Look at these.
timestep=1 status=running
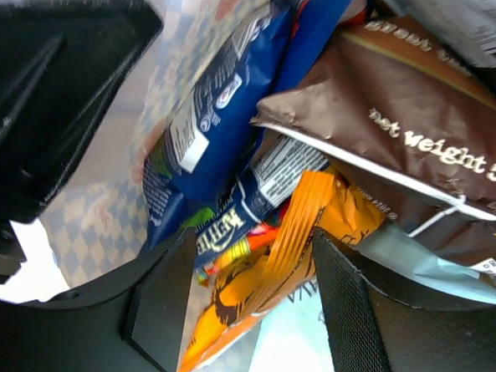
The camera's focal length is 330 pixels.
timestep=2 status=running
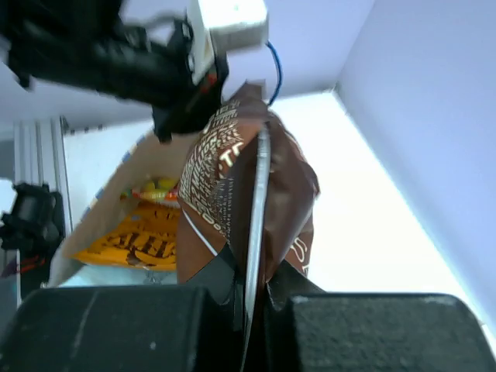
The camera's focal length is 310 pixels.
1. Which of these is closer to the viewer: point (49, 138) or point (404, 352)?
Point (404, 352).
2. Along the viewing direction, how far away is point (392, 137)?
Around 749 millimeters.
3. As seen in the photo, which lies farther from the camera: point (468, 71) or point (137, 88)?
Point (468, 71).
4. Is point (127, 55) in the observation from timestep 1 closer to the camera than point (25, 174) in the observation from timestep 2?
Yes.
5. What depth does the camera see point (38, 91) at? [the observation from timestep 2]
Around 612 millimeters.
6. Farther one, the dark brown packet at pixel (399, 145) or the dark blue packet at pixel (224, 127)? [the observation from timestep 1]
The dark blue packet.
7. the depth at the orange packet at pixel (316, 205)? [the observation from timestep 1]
Around 139 millimeters.
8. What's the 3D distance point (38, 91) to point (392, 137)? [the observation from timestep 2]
Around 795 millimeters.
